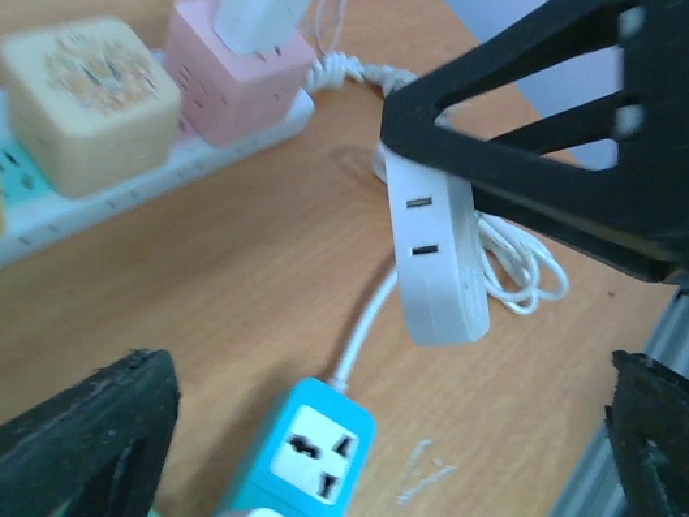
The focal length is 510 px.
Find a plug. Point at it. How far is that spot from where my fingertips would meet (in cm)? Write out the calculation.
Where the fingertips would meet: pixel (390, 381), depth ≈ 9.5 cm
Plug: pixel (302, 468), depth ≈ 23.3 cm
Ahead = object depth − fingertip depth = 23.3 − 9.5 = 13.8 cm
Right of the fingertips ≈ -3.9 cm
Down from the fingertips ≈ 8.9 cm
Straight-line distance = √(ahead² + right² + down²) = √(13.8² + (-3.9)² + 8.9²) = 16.9 cm
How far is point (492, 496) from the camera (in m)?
0.30
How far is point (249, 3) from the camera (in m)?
0.24
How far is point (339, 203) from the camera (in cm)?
36.1
